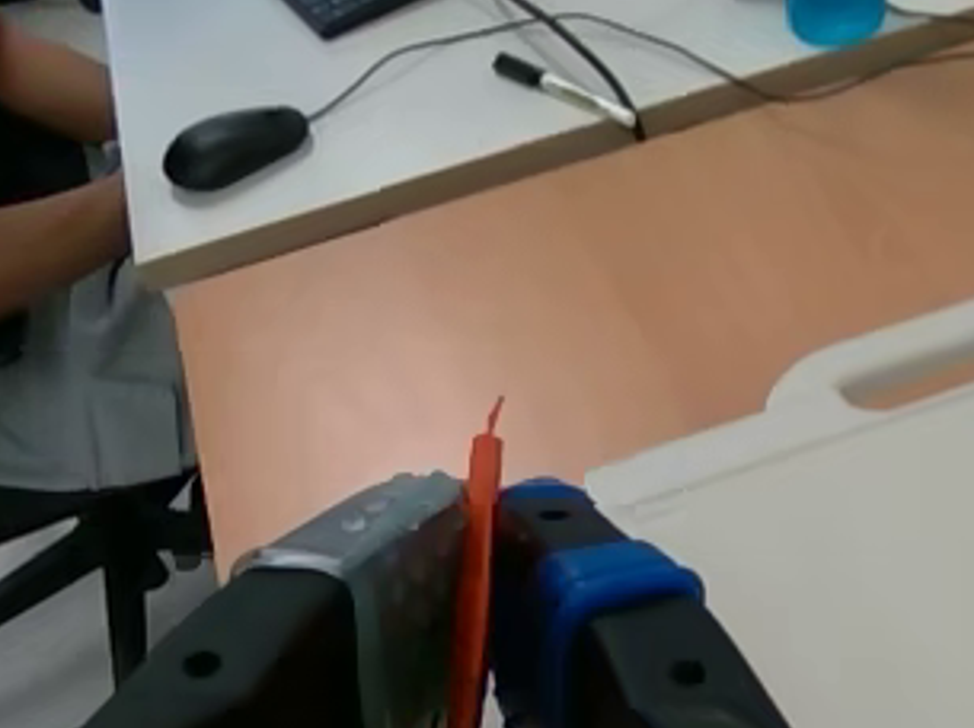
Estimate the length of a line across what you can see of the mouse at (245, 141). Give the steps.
Real size ≈ 10.5 cm
Endpoints: (164, 169), (309, 121)
Size in pixels = sqrt((309 - 164)^2 + (169 - 121)^2) = 153 px
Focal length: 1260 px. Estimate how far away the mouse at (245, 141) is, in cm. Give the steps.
Depth = focal length * real size / size in pixels = 1260 * 10.5 / 153 = 86.5 cm
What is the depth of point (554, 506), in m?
0.121
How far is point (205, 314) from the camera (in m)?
0.794
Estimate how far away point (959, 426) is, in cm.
36.1
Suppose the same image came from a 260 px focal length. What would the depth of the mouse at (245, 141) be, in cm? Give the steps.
Depth = focal length * real size / size in pixels = 260 * 10.5 / 153 = 17.8 cm
